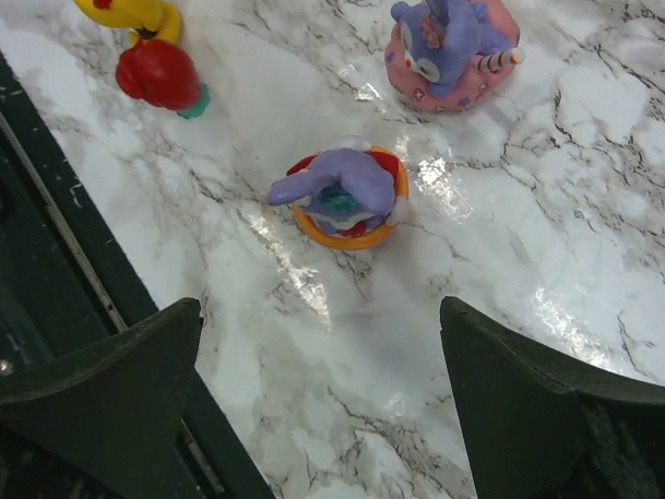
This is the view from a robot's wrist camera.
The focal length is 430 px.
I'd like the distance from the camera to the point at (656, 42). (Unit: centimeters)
20.0
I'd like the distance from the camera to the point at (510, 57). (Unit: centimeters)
16.9
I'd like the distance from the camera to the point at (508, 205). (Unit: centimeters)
21.2
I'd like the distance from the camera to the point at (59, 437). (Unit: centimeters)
7.4
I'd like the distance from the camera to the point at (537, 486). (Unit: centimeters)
7.7
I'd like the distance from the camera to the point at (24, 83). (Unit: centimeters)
29.9
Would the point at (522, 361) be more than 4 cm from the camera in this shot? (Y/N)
Y
